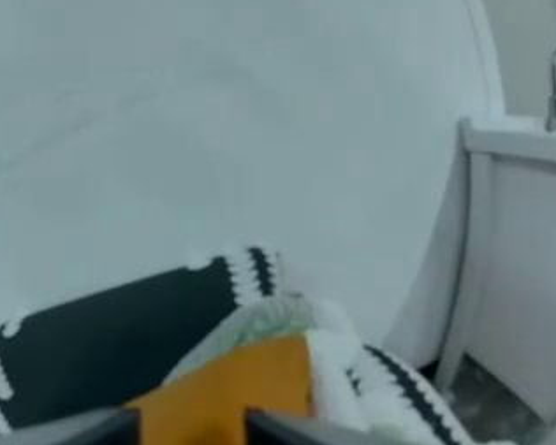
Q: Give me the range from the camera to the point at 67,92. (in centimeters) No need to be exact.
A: roughly 32 cm
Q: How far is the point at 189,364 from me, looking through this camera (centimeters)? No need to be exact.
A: roughly 33 cm
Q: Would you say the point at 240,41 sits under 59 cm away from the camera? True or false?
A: true
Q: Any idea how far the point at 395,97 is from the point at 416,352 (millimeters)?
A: roughly 646 mm
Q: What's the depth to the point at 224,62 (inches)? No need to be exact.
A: roughly 16 in
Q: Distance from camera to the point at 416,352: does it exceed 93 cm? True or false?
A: false
